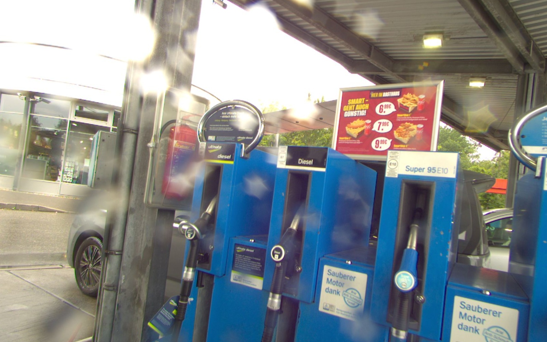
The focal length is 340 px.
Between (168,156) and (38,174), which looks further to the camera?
(38,174)

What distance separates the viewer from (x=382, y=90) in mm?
1282

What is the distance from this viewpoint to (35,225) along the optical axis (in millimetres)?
7645

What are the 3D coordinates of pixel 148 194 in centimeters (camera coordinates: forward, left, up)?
(199, 74, -14)

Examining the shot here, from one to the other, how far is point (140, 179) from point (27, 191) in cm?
1407

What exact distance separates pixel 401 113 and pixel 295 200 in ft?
2.48

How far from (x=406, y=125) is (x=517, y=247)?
0.64 m

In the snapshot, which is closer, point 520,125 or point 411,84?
point 411,84

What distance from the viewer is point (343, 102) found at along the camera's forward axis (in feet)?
4.36

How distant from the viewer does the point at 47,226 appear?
7.75m

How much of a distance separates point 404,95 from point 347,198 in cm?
42

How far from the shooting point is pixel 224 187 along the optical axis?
1.45 meters

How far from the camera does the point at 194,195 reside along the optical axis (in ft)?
6.19

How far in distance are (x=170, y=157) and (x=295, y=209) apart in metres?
0.72

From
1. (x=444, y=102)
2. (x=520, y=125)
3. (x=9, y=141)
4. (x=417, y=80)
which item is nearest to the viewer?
(x=444, y=102)

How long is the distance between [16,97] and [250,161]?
54.8ft

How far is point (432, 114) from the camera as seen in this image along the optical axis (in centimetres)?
121

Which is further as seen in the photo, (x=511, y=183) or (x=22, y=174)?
(x=22, y=174)

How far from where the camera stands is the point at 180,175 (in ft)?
5.77

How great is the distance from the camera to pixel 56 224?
26.6ft

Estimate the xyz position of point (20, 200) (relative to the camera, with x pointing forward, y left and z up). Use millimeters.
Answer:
(10274, 7643, -861)

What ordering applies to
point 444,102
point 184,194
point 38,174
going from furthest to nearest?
point 38,174, point 184,194, point 444,102

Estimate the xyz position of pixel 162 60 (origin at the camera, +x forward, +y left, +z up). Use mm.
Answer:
(2059, 661, 631)
